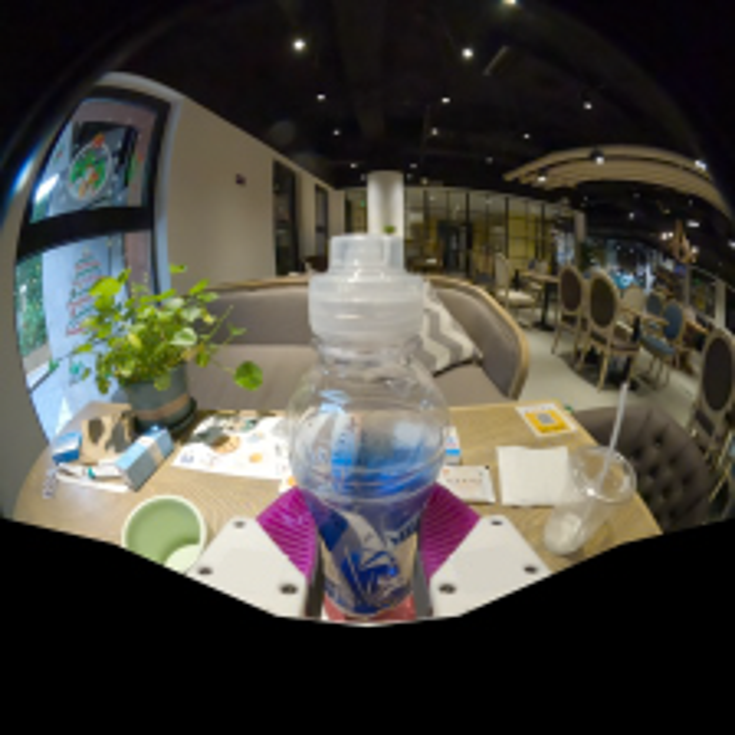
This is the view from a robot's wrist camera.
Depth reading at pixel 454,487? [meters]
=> 0.33 meters
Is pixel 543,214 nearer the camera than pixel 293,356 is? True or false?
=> false
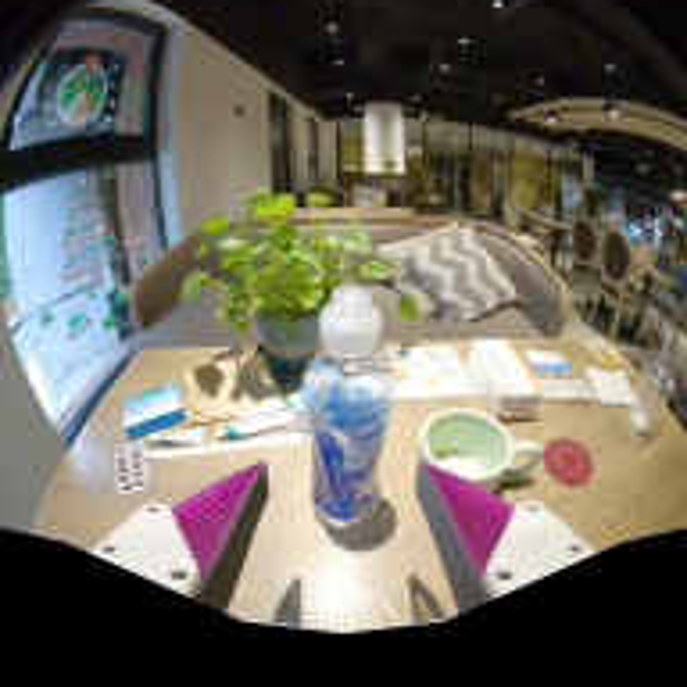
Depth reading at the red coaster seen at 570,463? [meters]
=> 0.32 meters
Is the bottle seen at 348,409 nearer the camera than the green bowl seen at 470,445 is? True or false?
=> true
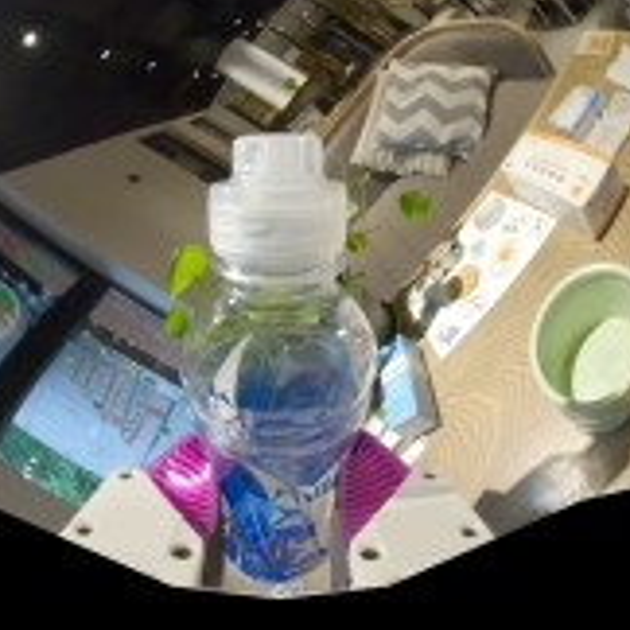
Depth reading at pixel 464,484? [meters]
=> 0.26 meters
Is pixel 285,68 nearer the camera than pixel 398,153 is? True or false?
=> false
